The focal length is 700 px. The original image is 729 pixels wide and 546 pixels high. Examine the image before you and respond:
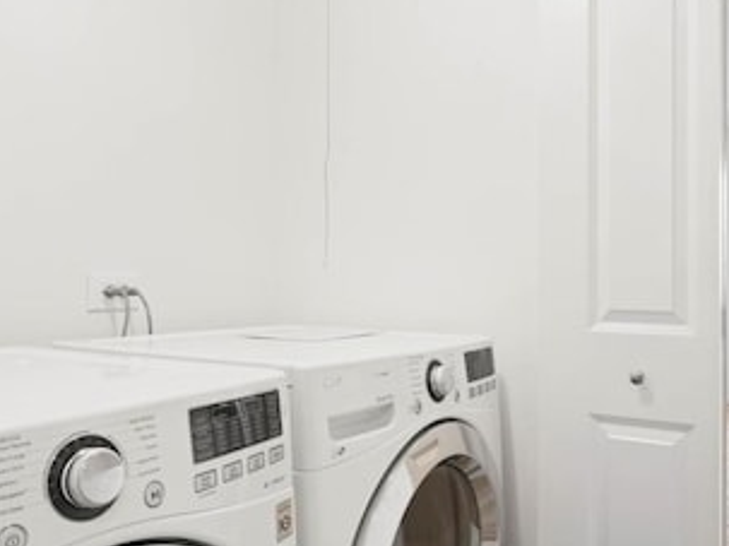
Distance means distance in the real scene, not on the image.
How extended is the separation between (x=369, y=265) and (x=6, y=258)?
2.90 ft

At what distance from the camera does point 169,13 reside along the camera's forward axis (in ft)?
6.24

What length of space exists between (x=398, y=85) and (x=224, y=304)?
781 millimetres

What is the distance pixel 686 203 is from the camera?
1380 millimetres

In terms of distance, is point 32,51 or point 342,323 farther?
point 342,323

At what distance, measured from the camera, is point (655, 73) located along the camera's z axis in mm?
1405

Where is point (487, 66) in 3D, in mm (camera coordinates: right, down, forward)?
(325, -536, 1807)

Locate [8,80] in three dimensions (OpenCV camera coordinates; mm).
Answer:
(-737, -403, 1574)

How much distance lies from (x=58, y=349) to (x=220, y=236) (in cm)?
70

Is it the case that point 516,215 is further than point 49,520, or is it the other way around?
point 516,215

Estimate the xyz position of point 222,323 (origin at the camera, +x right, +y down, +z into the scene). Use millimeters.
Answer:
(-386, 143, 2009)

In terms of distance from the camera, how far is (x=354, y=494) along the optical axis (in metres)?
1.12

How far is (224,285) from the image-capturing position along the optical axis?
2025 mm

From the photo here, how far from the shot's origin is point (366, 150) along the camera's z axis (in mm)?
2015

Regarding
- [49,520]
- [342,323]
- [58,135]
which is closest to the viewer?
[49,520]

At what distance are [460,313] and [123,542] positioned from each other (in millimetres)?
1202

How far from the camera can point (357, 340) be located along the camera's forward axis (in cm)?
155

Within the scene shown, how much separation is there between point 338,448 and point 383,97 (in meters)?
1.18

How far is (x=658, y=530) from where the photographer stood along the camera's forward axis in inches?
54.6

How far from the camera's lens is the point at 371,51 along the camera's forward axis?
2.02 m

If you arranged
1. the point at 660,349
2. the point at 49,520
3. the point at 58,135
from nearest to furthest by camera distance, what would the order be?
1. the point at 49,520
2. the point at 660,349
3. the point at 58,135

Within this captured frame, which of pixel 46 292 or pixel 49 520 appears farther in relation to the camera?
pixel 46 292

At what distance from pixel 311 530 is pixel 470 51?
130 centimetres
